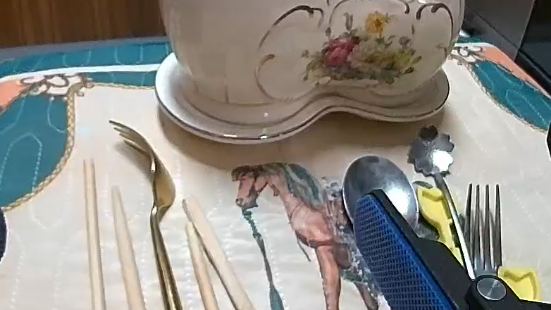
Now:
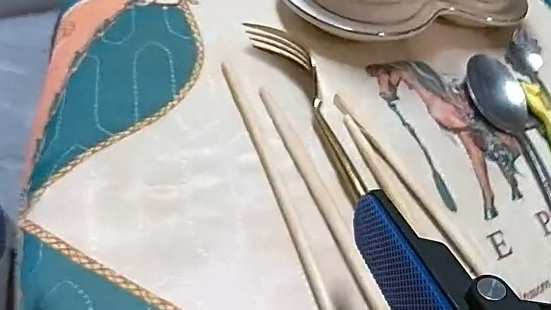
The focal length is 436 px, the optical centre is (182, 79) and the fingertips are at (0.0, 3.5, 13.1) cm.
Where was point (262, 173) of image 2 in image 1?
[87, 272]
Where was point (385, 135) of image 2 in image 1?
[224, 247]
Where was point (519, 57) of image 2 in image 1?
[423, 156]
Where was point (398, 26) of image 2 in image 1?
[270, 128]
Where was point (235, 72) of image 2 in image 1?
[95, 170]
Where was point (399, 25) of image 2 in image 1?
[271, 126]
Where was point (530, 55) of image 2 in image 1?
[438, 154]
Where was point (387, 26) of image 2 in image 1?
[257, 128]
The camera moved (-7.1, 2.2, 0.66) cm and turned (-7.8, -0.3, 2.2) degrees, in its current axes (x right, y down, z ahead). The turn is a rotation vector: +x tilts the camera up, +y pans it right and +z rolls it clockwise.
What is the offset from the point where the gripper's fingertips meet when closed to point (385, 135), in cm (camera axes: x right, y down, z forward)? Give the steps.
In image 1: (224, 247)
Lens distortion: too large to triangulate
Depth by eye: about 18.7 cm
Right of the camera: about 9.5 cm
Down from the camera: about 2.6 cm
Offset = (right, down, depth) - fingertips = (9.5, 2.6, 18.7) - (0.0, 3.5, 13.1) = (9.5, -0.9, 5.6) cm
Between the fingers? no
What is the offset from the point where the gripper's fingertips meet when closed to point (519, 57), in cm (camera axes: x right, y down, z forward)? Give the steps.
In image 1: (423, 156)
Lens distortion: too large to triangulate
Depth by eye: about 20.7 cm
Right of the camera: about 20.6 cm
Down from the camera: about -1.4 cm
Offset = (right, down, depth) - fingertips = (20.6, -1.4, 20.7) - (0.0, 3.5, 13.1) = (20.6, -4.9, 7.6) cm
Between the fingers? no
